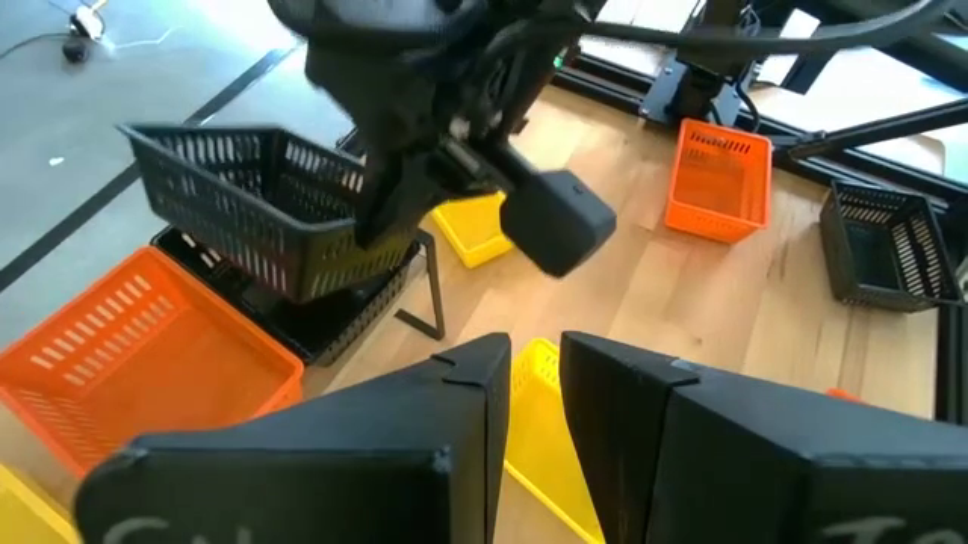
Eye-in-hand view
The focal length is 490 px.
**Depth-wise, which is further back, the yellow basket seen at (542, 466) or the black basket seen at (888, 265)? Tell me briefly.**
Farther: the black basket

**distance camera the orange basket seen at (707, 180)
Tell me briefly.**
Roughly 68.4 cm.

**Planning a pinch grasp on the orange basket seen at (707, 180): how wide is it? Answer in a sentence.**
I'd estimate 12.3 cm.

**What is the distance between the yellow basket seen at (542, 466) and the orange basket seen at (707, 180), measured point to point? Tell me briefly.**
About 46.2 cm, straight-line.

